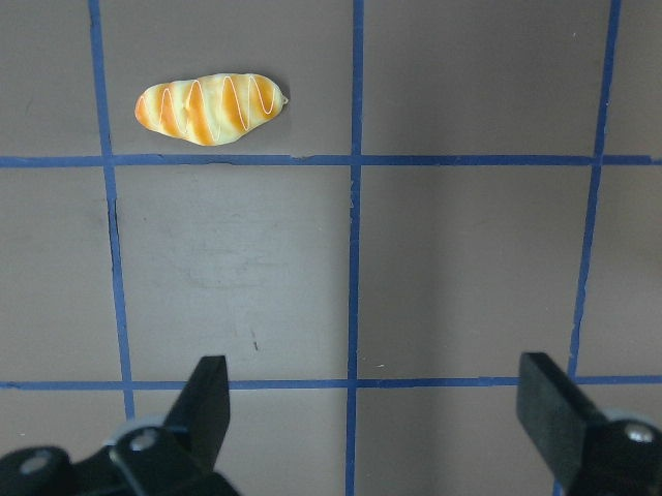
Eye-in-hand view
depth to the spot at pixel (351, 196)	473 millimeters
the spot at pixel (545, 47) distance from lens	446 millimeters
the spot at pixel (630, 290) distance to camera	502 millimeters
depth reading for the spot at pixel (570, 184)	475 millimeters
